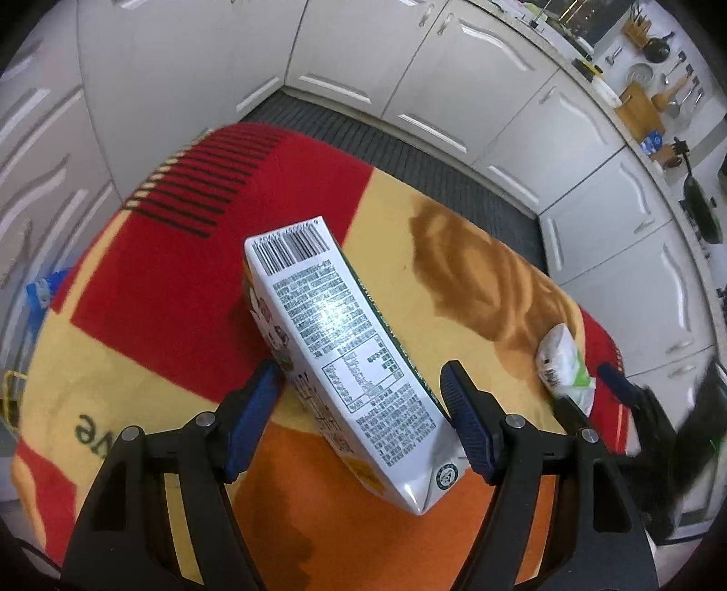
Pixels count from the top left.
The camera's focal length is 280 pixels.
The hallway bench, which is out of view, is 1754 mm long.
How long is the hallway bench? The hallway bench is 1754 mm long.
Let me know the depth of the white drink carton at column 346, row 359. 0.091 m.
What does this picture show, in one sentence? A white printed carton lies on a red, yellow and orange patterned surface between two dark gripper fingers, with white kitchen cabinets in the background.
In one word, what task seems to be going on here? Grasping
